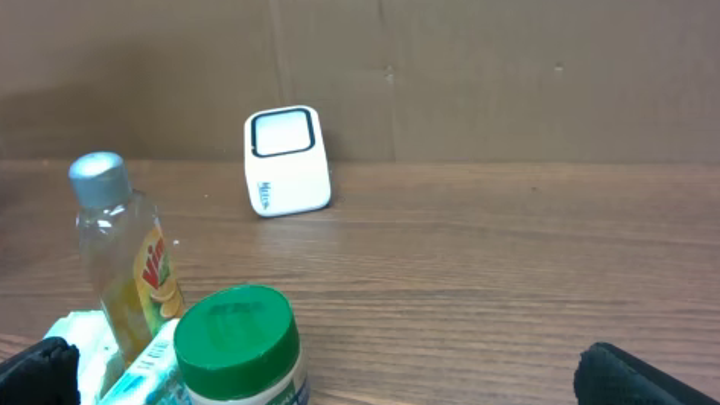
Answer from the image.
Query: distance camera pixel [60, 384]
Measure in inches. Just the number.
Result: 3.5
Query: Which lies at the greater depth: pixel [17, 9] or pixel [84, 287]?
Result: pixel [17, 9]
Query: which is nearer, pixel [656, 238] or pixel [430, 183]
Result: pixel [656, 238]
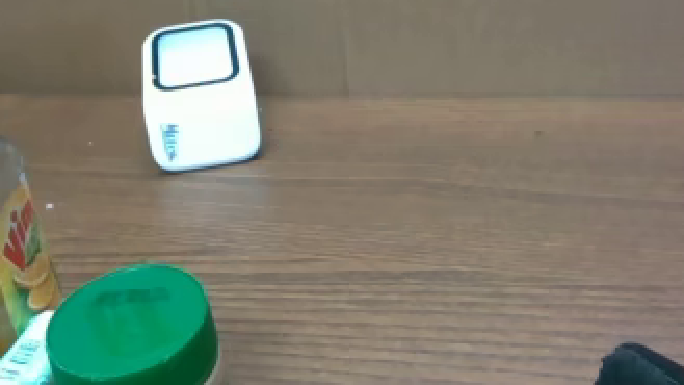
Query: distance camera pixel [348, 363]
Measure in inches. Just the number.
Result: 14.1
Query: Which lies at the greater depth: pixel [310, 227] or pixel [364, 302]?
Result: pixel [310, 227]
Query: which is nearer, pixel [88, 363] or pixel [113, 75]
Result: pixel [88, 363]
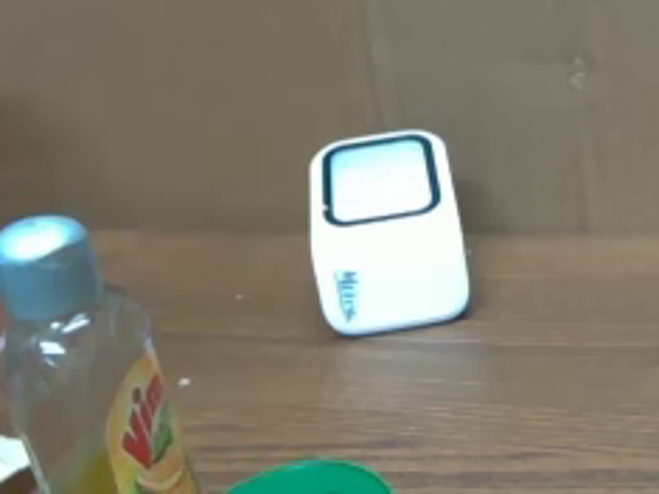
Query: distance camera pixel [525, 265]
Measure in inches. Just the number.
Result: 23.9
Query: Which lies at the greater depth: pixel [416, 40] or pixel [436, 456]?
Result: pixel [416, 40]
Query: which is nearer, pixel [629, 402] or pixel [326, 96]
Result: pixel [629, 402]
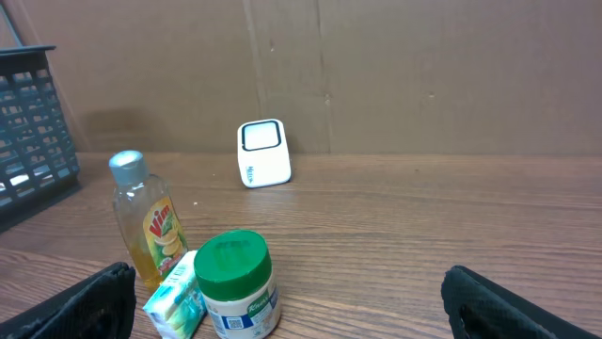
Query: distance camera pixel [422, 24]
Measure in inches. Just the number.
Result: 19.8
Query: Which lies at the greater depth: pixel [584, 52] or pixel [84, 177]?
Result: pixel [84, 177]
Query: which is nearer, pixel [155, 68] or pixel [516, 151]
Result: pixel [516, 151]
